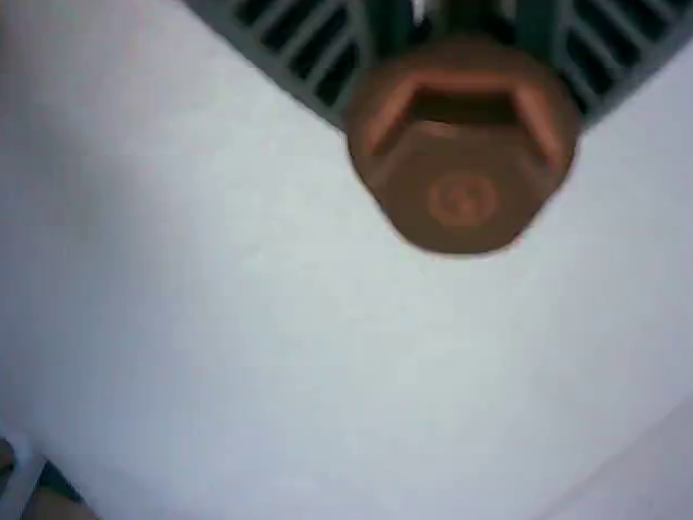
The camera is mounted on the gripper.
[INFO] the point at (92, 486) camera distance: 302 millimeters.
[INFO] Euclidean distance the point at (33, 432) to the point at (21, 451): 12 millimeters.
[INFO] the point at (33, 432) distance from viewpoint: 307 millimeters.
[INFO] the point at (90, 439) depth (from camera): 308 millimeters.
